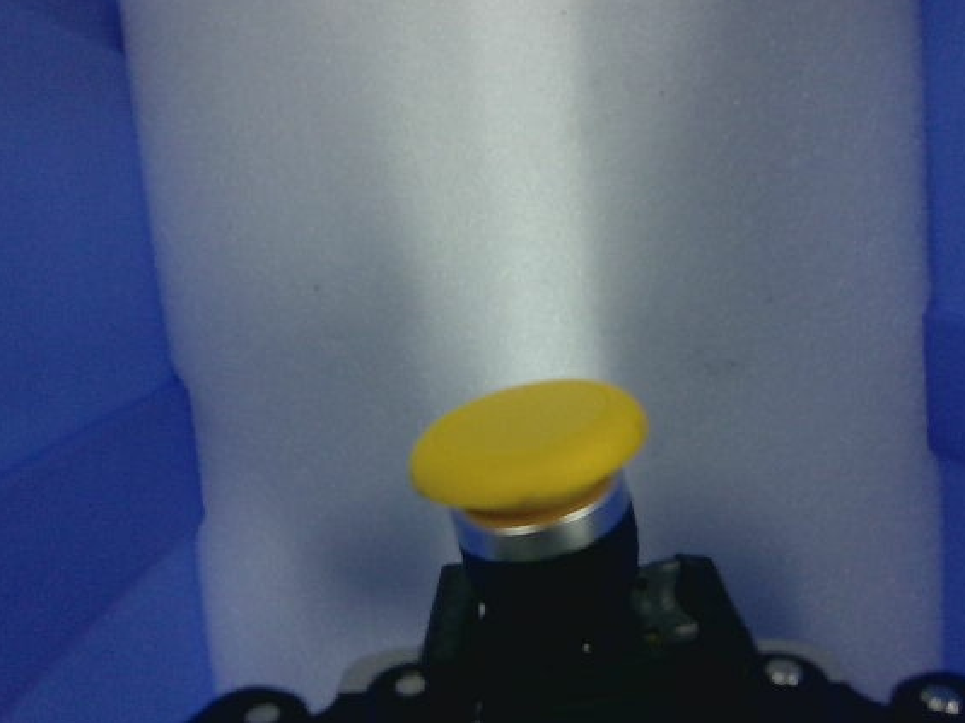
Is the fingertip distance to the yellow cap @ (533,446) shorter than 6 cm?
yes
